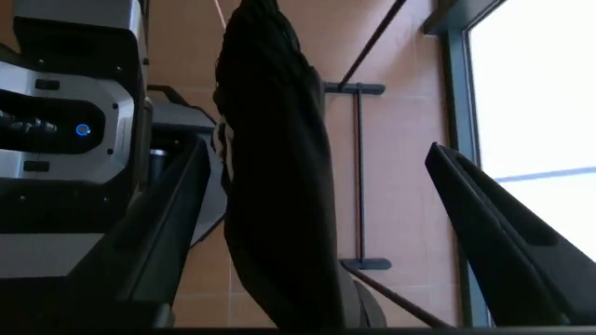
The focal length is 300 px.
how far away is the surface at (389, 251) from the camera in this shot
about 122.6 centimeters
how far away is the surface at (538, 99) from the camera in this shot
about 113.7 centimeters
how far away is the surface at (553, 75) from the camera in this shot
about 108.0 centimeters
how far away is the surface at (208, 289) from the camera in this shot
about 117.8 centimeters
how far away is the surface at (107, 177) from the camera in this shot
about 39.1 centimeters
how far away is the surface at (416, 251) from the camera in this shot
about 123.4 centimeters
